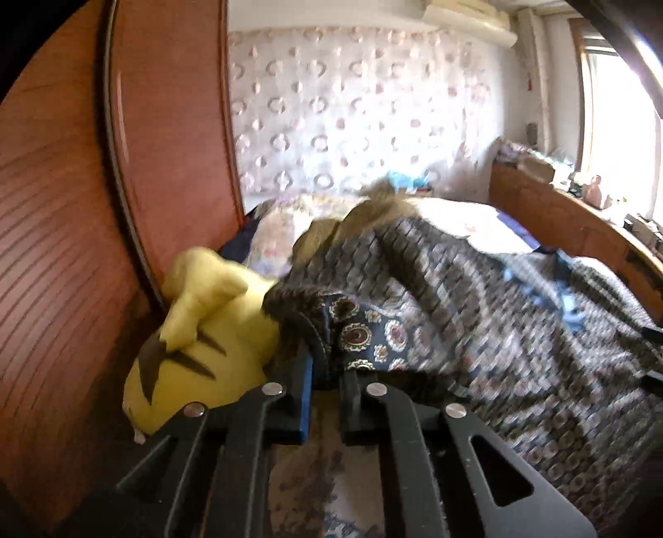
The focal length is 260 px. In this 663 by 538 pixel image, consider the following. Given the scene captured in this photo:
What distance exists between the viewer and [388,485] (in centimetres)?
4.6

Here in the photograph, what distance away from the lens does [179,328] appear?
0.323 m

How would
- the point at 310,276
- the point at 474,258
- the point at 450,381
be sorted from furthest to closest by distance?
the point at 474,258 → the point at 310,276 → the point at 450,381

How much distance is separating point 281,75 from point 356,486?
2.161 m

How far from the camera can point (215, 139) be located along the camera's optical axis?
0.826 meters

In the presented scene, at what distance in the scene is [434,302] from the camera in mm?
202

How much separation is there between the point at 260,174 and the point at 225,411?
6.932 ft

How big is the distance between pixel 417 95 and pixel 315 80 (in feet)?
2.593

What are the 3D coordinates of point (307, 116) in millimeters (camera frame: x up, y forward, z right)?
(1228, 1664, -135)

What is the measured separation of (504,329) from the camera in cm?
21.7

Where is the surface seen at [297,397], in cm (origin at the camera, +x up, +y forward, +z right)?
(-3.9, 7.6, -0.9)

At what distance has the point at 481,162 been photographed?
179.7cm

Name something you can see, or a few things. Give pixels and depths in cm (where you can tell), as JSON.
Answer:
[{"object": "wooden ledge", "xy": [580, 232]}, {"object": "yellow plush toy", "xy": [199, 331], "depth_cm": 36.3}]

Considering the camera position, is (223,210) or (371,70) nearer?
(223,210)

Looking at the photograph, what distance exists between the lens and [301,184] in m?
1.976

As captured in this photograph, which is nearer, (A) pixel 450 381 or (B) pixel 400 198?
(A) pixel 450 381

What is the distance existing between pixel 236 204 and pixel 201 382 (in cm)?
96.5

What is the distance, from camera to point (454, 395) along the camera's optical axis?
0.153 m
